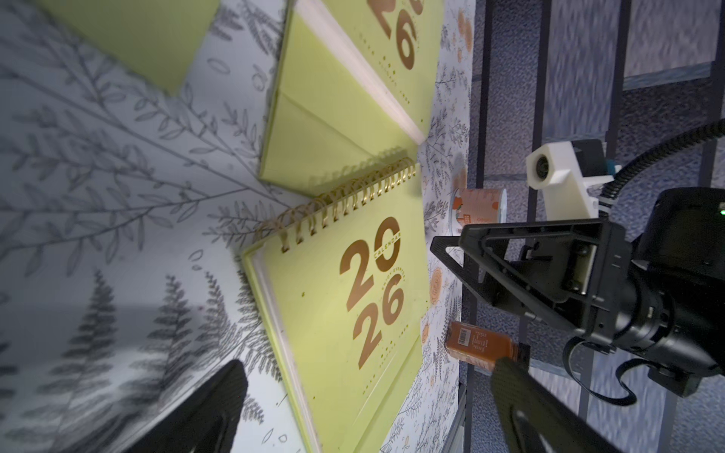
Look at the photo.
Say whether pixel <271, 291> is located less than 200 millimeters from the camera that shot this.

yes

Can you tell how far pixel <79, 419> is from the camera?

7.3 centimeters from the camera.

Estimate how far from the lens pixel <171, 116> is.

Its depth is about 8.7 centimeters.

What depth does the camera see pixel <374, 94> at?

The depth is 17.0 centimeters.

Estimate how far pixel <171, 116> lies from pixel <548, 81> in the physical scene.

roughly 51.5 centimeters

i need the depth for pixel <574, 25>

I'd estimate 38.6 centimeters.

